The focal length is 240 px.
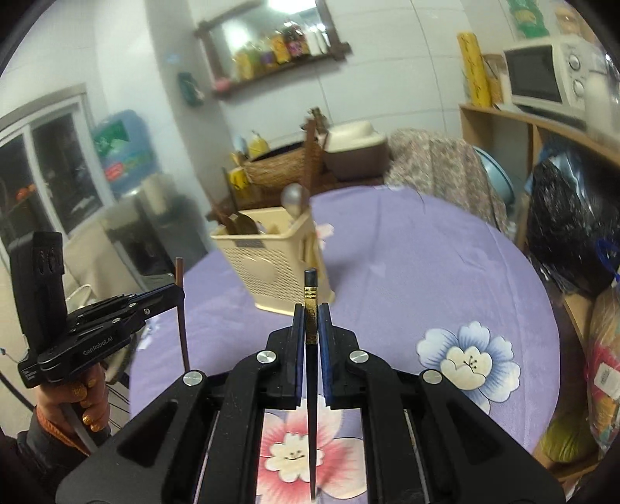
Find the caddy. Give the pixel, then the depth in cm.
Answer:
(279, 256), 28.5 cm

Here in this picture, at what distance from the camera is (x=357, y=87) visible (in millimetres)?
967

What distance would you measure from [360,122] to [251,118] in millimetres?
700

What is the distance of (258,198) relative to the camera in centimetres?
96.5

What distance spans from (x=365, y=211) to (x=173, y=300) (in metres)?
0.477

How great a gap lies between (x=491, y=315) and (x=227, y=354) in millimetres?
391

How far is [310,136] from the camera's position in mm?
246

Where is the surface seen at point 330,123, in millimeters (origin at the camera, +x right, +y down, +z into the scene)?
(101, -654, 1113)

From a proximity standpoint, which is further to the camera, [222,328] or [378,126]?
[378,126]

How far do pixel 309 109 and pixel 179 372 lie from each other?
1.224 m

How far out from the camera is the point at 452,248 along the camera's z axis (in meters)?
0.371

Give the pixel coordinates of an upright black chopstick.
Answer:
(311, 295)

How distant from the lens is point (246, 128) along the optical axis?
3.933 ft

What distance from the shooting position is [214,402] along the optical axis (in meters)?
0.061

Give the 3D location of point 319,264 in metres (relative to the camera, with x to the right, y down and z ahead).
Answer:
(0.012, 0.020, 0.333)

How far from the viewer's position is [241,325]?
378 millimetres

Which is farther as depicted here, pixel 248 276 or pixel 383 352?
pixel 248 276

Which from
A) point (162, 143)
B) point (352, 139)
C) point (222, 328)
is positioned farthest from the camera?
point (162, 143)

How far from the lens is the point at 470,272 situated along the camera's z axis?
316mm
